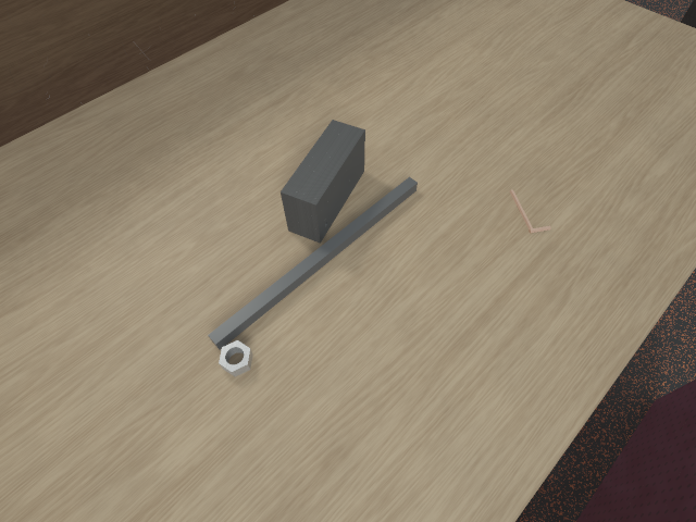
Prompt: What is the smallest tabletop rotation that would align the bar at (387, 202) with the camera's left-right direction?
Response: 44°.

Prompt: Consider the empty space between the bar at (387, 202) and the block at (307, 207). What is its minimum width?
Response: 1 cm.

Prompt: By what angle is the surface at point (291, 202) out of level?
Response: 89°.

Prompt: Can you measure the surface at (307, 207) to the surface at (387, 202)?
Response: 10 cm.

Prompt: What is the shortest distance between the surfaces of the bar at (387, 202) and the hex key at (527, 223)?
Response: 11 cm.

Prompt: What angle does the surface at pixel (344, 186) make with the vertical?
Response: 0°.

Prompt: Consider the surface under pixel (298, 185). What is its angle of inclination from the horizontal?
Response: 0°.

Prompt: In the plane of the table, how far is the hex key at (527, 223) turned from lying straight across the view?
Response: 79°.

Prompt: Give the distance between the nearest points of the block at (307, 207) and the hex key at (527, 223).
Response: 17 cm.

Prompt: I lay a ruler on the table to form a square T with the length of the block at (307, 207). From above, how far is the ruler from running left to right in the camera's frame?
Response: 26°.

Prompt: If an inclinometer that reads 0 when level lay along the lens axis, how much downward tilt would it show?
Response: 57°.

